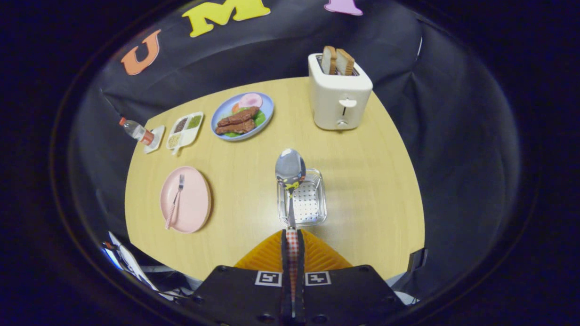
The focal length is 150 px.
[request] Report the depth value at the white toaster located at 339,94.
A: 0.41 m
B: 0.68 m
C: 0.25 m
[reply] C
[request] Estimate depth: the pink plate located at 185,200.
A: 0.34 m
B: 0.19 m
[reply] A
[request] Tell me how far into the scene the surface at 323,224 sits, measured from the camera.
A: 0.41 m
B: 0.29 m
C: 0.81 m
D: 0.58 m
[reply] B
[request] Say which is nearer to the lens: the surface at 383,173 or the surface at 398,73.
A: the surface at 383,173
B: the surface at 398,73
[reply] A
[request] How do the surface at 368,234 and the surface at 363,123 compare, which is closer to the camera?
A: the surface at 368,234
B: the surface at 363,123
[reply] A
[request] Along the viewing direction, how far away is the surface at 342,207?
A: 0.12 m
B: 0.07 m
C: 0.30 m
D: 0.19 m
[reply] C
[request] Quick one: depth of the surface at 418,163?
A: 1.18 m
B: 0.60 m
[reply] B
